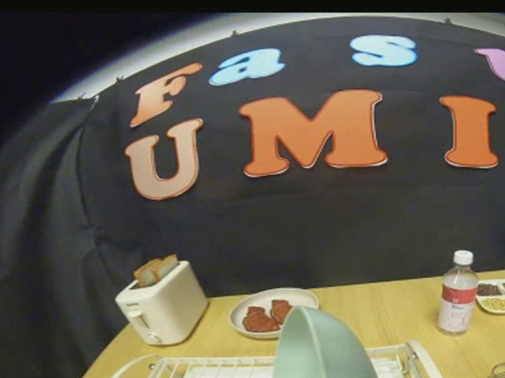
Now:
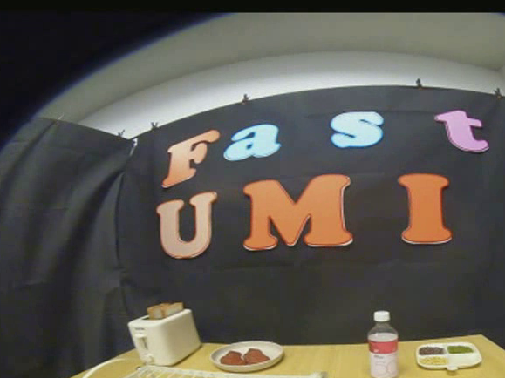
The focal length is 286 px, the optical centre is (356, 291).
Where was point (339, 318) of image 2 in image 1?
[373, 250]
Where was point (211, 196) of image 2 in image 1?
[195, 123]
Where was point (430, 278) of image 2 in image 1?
[475, 206]
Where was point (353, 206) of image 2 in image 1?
[386, 124]
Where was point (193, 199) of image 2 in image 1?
[171, 131]
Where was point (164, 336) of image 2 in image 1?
[164, 306]
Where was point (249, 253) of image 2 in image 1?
[251, 181]
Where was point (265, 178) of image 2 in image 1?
[268, 96]
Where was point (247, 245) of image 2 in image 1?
[248, 171]
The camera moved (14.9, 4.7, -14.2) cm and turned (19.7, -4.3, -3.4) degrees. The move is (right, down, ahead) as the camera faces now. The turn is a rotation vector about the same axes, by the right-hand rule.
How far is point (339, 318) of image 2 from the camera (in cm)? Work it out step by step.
In image 1: (373, 250)
Lens distortion: too large to triangulate
Depth ≈ 85.7 cm
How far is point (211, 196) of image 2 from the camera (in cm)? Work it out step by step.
In image 1: (195, 123)
Lens distortion: too large to triangulate
Depth ≈ 85.7 cm
